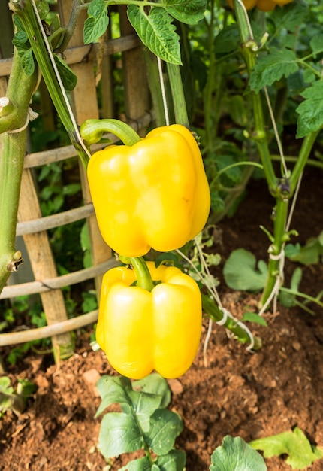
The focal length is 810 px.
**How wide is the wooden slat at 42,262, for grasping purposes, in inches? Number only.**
0.9

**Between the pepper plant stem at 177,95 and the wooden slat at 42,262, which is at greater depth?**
wooden slat

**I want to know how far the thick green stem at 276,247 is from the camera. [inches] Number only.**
32.5

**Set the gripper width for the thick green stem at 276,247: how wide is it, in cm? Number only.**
1.4

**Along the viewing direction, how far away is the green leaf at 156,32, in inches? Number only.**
22.2

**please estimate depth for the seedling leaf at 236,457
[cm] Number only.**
68.2

